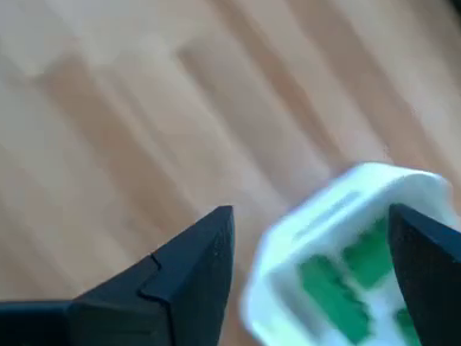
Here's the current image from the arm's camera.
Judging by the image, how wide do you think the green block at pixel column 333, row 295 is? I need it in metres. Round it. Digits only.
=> 0.03
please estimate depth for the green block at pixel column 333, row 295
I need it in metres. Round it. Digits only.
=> 0.28
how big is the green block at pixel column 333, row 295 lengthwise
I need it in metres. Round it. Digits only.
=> 0.07
